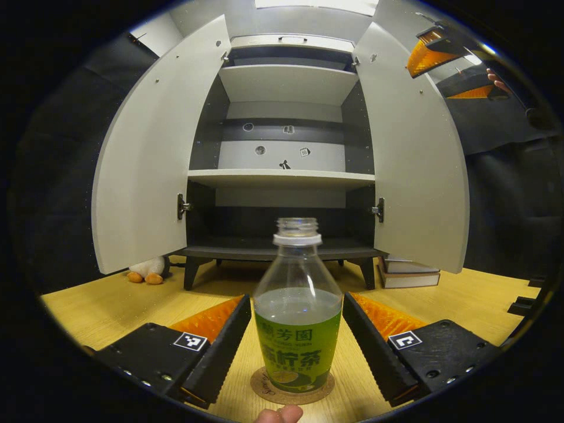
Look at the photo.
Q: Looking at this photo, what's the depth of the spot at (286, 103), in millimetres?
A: That's 645 millimetres.
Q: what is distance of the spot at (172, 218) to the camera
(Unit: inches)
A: Estimated at 12.9 inches.
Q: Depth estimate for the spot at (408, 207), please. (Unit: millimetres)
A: About 281 millimetres.
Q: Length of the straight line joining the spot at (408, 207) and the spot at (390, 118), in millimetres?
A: Best guess: 223 millimetres.
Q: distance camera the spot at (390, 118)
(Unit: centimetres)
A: It's 30.9 centimetres away.
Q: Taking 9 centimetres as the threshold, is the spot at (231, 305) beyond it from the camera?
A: Yes
